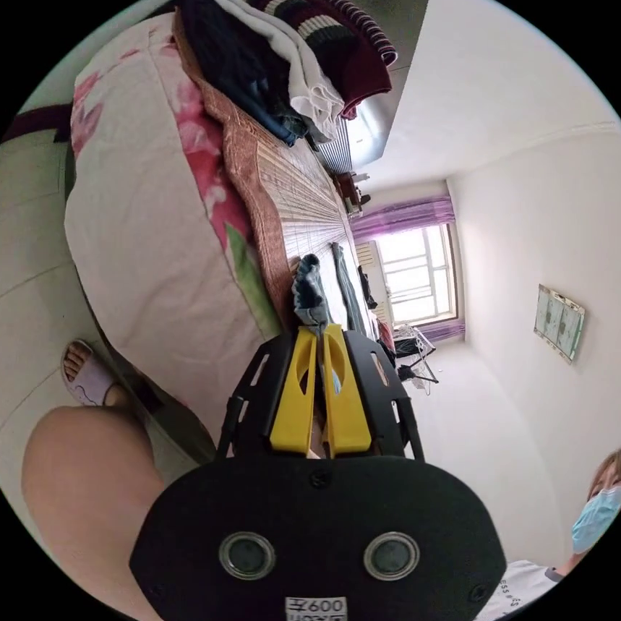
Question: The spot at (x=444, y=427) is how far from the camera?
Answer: About 292.0 cm

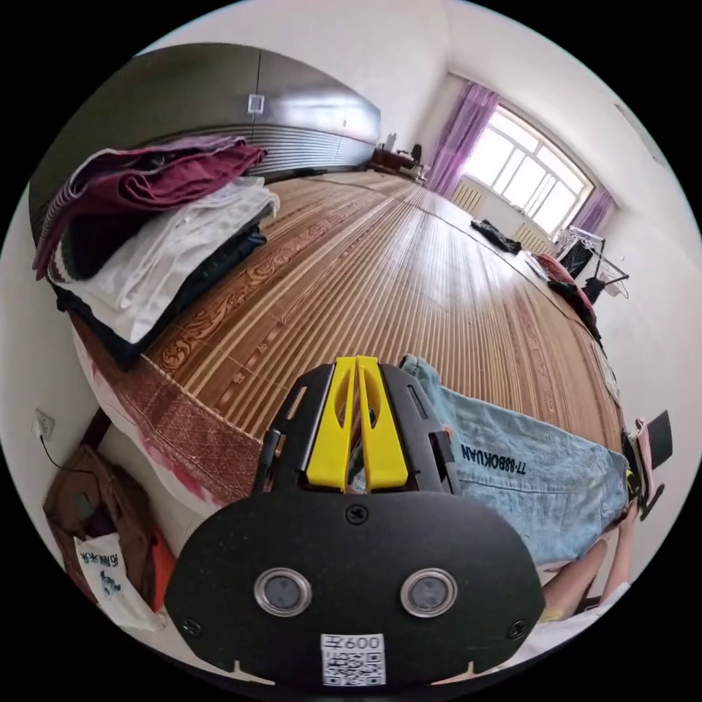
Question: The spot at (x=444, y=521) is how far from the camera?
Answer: About 4.4 cm

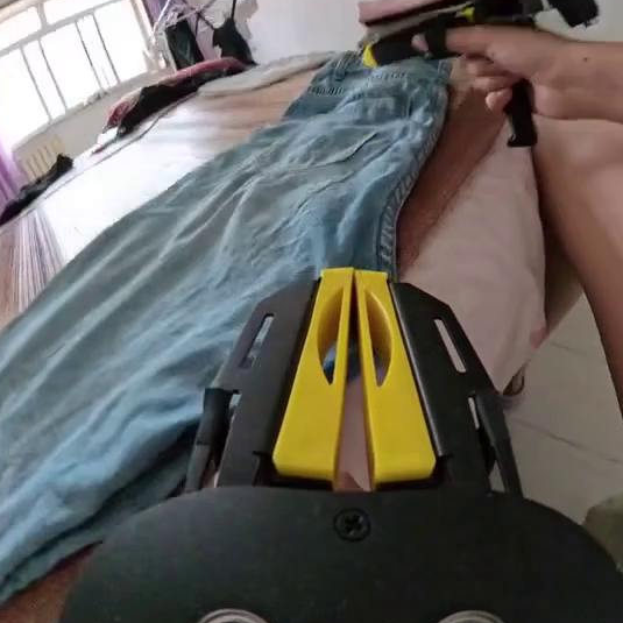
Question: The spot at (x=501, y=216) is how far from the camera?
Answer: About 32.2 cm

